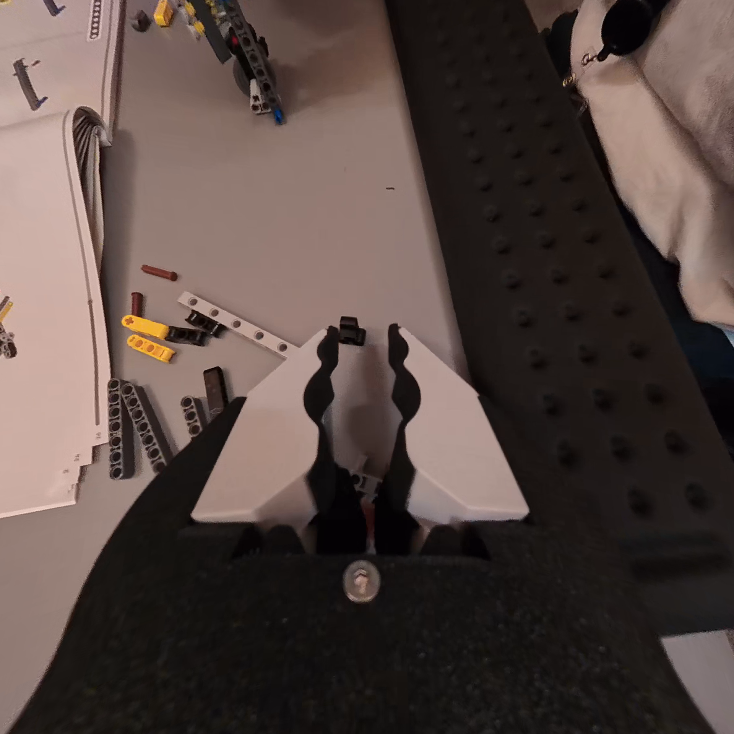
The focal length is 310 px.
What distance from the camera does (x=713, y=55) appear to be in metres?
0.177

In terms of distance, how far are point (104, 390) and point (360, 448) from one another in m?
0.147

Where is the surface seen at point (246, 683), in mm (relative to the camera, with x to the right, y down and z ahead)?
(-16, 41, 40)

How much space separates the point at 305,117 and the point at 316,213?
0.292 ft

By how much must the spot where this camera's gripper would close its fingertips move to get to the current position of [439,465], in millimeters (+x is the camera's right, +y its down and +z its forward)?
(17, 38, -79)

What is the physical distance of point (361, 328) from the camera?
17.1 cm

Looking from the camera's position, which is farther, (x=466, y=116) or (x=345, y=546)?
(x=466, y=116)

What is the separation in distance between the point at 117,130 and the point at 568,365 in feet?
1.158

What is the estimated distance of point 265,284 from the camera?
0.192 meters

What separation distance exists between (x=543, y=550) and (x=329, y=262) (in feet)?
0.583

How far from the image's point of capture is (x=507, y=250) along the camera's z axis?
0.164 metres

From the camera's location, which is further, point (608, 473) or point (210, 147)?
point (210, 147)

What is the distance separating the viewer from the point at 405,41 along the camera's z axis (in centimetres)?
22.8

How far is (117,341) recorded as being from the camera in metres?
0.186

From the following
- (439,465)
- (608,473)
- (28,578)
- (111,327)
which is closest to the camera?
(439,465)

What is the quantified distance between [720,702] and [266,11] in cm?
52.2

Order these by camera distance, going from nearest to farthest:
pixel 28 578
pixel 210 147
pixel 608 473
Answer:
pixel 608 473, pixel 28 578, pixel 210 147

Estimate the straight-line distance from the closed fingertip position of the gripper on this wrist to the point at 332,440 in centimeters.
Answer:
5.7

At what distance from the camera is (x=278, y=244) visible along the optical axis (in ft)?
0.655

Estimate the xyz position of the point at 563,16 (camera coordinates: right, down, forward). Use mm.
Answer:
(193, -345, 303)

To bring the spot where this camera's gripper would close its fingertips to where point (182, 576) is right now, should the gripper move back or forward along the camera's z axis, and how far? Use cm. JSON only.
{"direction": "back", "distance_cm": 9.9}

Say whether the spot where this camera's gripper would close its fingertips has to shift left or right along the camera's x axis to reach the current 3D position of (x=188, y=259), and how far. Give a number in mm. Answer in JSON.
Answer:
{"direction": "left", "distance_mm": 116}

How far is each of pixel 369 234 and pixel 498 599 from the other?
7.64 inches

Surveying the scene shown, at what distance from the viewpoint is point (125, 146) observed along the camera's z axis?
0.233 meters

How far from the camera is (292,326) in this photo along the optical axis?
18.3cm

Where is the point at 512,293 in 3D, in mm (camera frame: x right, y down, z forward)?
(74, -37, 156)

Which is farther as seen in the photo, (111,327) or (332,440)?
(111,327)
